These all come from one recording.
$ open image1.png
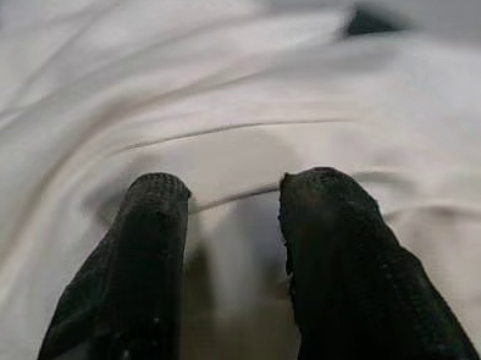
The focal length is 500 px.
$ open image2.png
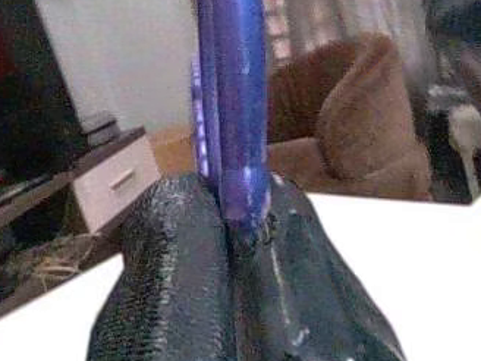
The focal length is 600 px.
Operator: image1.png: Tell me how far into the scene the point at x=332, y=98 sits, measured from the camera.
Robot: 5.4 in.
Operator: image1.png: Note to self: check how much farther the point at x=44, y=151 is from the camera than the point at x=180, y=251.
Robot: About 1.1 in further away.
